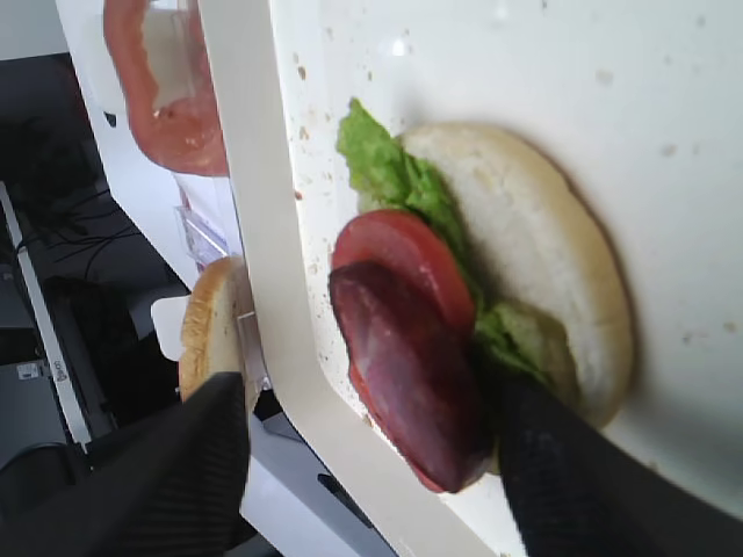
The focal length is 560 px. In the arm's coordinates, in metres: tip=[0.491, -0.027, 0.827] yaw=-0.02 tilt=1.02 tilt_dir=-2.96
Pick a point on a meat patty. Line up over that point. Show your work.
Meat patty: pixel (412, 371)
Where the gripper would land: (413, 398)
Error right in the image ≈ 0.000 m
Error up in the image ≈ 0.008 m
Image right, in the arm's axes = (cos(yaw), sin(yaw)) = (cos(-0.02), sin(-0.02)) = (1.000, -0.020)
Image up, in the arm's axes = (-sin(yaw), cos(yaw)) = (0.020, 1.000)
Move = error right × image right + error up × image up = 0.000 × (1.000, -0.020) + 0.008 × (0.020, 1.000) = (0.000, 0.008) m
Target = tip + move = (0.491, -0.027) + (0.000, 0.008) = (0.491, -0.019) m
Distance to move = √(0.000² + 0.008²) = 0.008 m
Lined up already (within 0.02 m)? 0.008 < 0.02, so yes
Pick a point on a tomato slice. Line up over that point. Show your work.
Tomato slice: pixel (401, 261)
Where the gripper would land: (413, 398)
Error right in the image ≈ -0.016 m
Error up in the image ≈ 0.024 m
Image right, in the arm's axes = (cos(yaw), sin(yaw)) = (cos(-0.02), sin(-0.02)) = (1.000, -0.020)
Image up, in the arm's axes = (-sin(yaw), cos(yaw)) = (0.020, 1.000)
Move = error right × image right + error up × image up = -0.016 × (1.000, -0.020) + 0.024 × (0.020, 1.000) = (-0.016, 0.024) m
Target = tip + move = (0.491, -0.027) + (-0.016, 0.024) = (0.475, -0.003) m
Distance to move = √((-0.016)² + 0.024²) = 0.029 m
Lined up already (within 0.02 m)? 0.029 ≥ 0.02, so no
